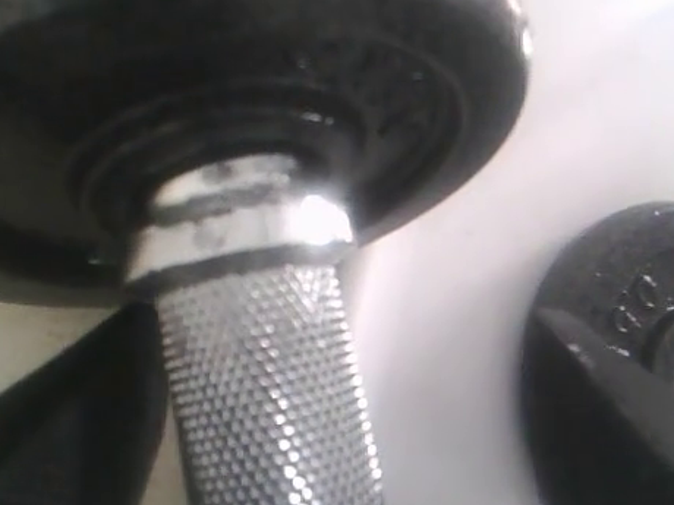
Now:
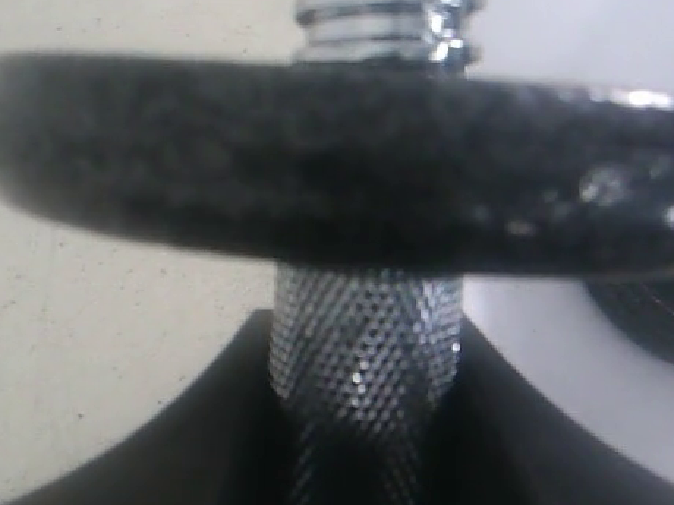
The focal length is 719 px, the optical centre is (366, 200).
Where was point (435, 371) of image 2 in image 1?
moved
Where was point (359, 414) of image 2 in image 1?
moved
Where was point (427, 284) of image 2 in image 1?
moved
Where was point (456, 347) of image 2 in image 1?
on the gripper
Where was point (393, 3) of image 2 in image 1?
out of view
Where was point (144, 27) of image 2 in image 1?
out of view
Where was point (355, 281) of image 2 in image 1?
moved
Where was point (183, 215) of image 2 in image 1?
moved
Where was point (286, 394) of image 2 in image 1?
moved
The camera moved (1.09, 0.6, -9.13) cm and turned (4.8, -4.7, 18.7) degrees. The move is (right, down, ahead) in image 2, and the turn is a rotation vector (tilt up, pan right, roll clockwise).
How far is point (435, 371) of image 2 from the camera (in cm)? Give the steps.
Match in image 1: it moved, so can't triangulate
Depth by eye ≈ 8.8 cm
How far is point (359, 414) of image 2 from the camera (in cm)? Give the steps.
Match in image 1: it moved, so can't triangulate
Depth by eye ≈ 8.5 cm
